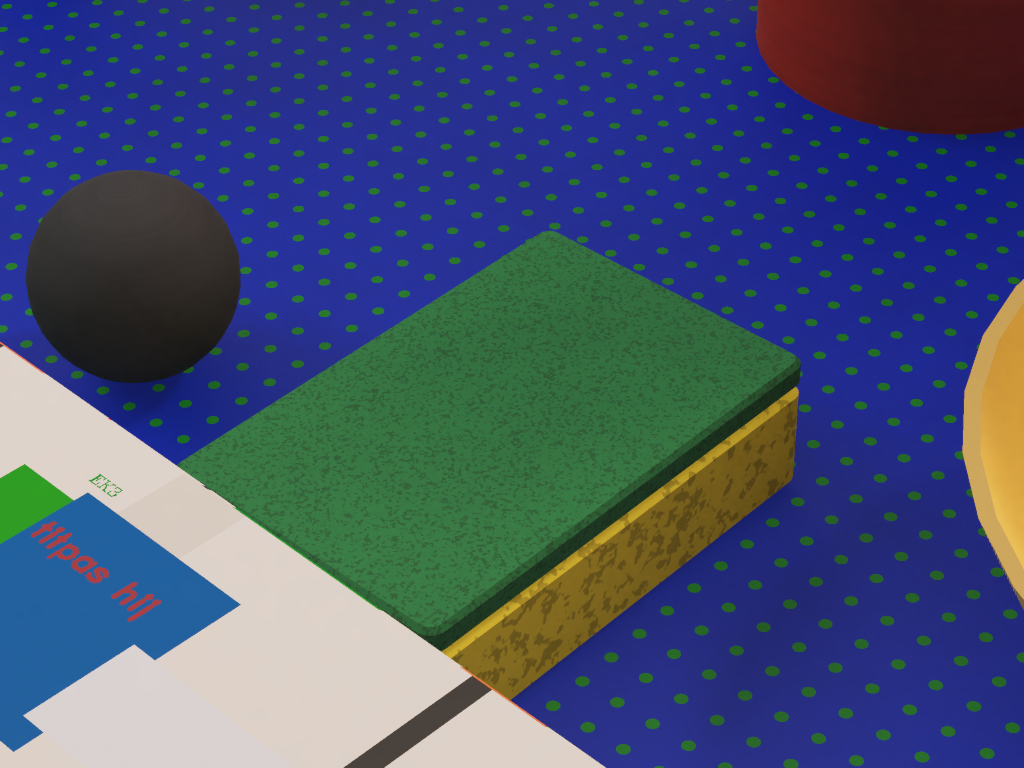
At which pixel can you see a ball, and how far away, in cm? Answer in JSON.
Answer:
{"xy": [133, 276], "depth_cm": 50.2}

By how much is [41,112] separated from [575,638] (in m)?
0.223

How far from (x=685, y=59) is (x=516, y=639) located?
0.729 feet

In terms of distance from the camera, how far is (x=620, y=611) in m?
0.471

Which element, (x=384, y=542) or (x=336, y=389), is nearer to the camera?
(x=384, y=542)

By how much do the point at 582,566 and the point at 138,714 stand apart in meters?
0.147

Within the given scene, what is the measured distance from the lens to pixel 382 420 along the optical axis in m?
0.471

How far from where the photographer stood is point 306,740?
12.43 inches

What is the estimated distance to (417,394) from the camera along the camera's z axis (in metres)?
0.477

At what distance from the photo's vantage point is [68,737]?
317 millimetres

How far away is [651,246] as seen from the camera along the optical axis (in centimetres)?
56.6

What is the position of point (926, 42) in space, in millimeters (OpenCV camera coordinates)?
(94, -78, 586)

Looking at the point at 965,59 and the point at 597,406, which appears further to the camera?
the point at 965,59

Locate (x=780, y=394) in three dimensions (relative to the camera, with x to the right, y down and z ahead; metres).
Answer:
(0.050, 0.002, 0.482)

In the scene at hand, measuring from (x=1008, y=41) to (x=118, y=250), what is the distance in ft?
0.700

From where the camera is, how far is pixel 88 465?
35.7 centimetres

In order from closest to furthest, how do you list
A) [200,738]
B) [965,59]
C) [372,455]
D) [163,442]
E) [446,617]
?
[200,738]
[446,617]
[372,455]
[163,442]
[965,59]

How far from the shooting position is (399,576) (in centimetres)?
43.8
